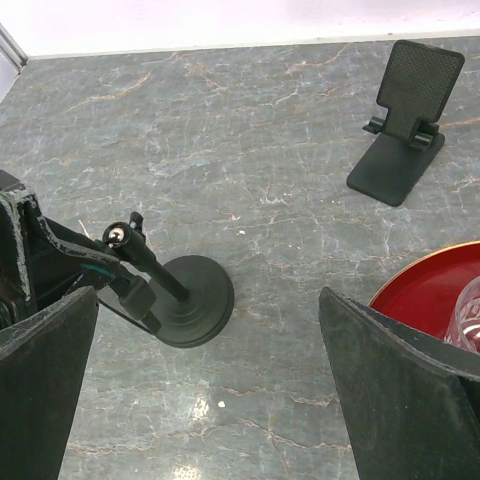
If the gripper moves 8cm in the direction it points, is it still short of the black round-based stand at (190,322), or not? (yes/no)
Yes.
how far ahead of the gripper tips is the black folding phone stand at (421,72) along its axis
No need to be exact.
~0.29m.
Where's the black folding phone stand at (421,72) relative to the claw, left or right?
Right.
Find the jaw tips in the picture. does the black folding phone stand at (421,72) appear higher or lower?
Higher.
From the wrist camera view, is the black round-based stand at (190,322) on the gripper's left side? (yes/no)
Yes.
